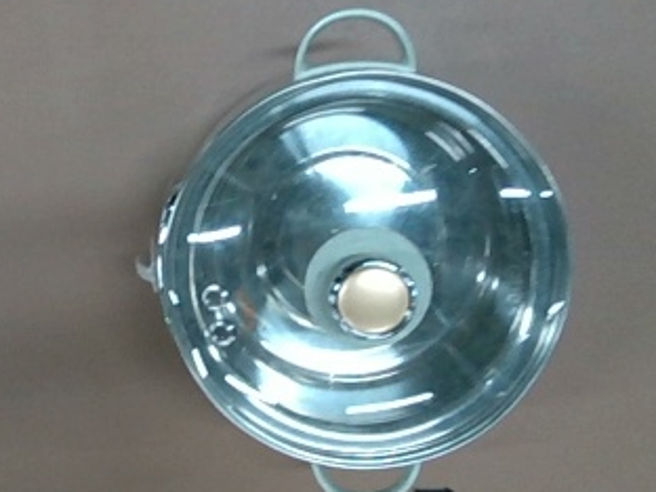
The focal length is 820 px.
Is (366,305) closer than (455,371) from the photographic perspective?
Yes

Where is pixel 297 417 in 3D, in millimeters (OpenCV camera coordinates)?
(-21, 108, 520)

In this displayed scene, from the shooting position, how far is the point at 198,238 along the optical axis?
1.651 ft

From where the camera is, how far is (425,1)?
59.2cm

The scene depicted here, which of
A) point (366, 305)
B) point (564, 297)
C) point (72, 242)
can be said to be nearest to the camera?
point (366, 305)

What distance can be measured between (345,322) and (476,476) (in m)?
0.280

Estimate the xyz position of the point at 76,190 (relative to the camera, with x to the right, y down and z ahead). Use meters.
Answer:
(-0.191, -0.042, 0.600)

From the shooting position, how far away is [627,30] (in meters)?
0.606

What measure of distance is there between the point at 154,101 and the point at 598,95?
1.064 ft

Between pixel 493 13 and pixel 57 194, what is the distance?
34.8cm

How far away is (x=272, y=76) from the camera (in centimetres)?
59.5

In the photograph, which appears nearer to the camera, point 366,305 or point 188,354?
point 366,305

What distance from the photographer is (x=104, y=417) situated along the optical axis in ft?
2.085

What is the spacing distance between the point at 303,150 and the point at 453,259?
129mm

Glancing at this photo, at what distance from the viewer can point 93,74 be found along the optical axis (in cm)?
58.5

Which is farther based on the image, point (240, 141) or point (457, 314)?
point (457, 314)

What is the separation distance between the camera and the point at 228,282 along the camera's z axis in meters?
0.539

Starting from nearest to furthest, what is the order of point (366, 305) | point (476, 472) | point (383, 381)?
point (366, 305), point (383, 381), point (476, 472)

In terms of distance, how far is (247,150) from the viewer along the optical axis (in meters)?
0.498

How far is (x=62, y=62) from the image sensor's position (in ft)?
1.909

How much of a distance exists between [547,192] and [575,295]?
0.164m

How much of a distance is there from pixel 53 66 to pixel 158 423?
0.948ft

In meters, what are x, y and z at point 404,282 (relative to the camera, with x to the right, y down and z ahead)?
(0.040, 0.019, 0.444)
